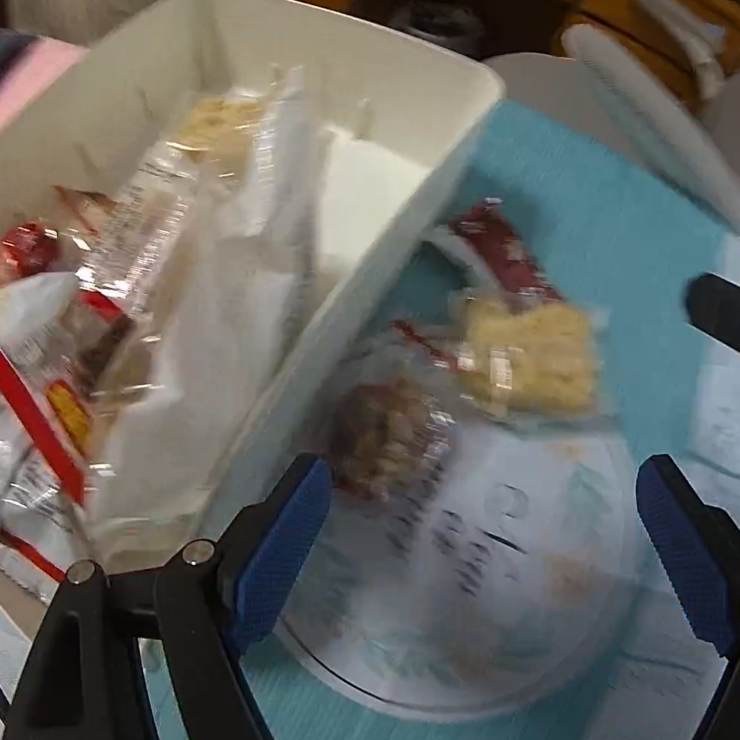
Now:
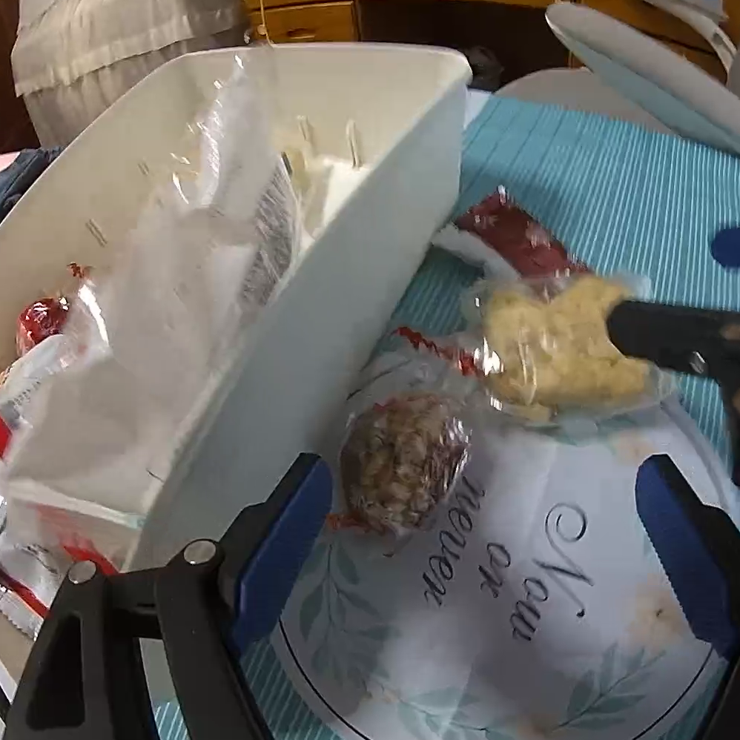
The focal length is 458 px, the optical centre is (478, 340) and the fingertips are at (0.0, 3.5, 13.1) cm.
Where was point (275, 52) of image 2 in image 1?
[310, 16]
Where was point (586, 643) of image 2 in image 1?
[515, 601]
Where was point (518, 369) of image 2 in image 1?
[488, 372]
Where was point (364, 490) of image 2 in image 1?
[355, 461]
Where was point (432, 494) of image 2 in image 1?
[413, 470]
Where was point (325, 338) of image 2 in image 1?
[339, 338]
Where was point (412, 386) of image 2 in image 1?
[395, 369]
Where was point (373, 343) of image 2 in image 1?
[365, 324]
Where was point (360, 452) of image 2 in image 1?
[353, 427]
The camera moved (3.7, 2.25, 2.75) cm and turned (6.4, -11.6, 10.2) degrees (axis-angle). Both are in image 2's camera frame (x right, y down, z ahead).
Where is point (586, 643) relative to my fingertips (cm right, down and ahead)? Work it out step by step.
Same point in image 1: (515, 601)
Lens distortion: too large to triangulate
Depth by eye ≈ 14.3 cm
Right of the camera ≈ 4.1 cm
Down from the camera ≈ 11.5 cm
Offset = (right, down, depth) - fingertips = (4.1, 11.5, 14.3) - (0.0, 3.5, 13.1) = (4.1, 8.0, 1.2) cm
Between the fingers? no
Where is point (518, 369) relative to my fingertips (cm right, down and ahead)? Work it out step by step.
Same point in image 1: (488, 372)
Lens distortion: small
With the camera's turn undone = (488, 372) rotated by (-6.4, 11.6, -10.2) degrees = (593, 415)
Disparity in x = 593 - 518 = 75 px
Pixels from centre = 593 - 478 = 115 px
Depth = (focal length × move right - pixels from centre × move ahead) / disparity = (458 × 3.7 - 115 × 2.75) / 75 = (1694.6 - 316.25) / 75 = 1378.35 / 75 = 18.4 cm
Right of the camera = (x - centre x) × depth / focal length = (518 - 478) × 18.4 / 458 = 1.6 cm
Down from the camera = (y - centre y) × depth / focal length = (369 - 340) × 18.4 / 458 = 1.2 cm
Offset = (right, down, depth) - fingertips = (1.6, 1.2, 18.4) - (0.0, 3.5, 13.1) = (1.6, -2.3, 5.3) cm
Between the fingers? no
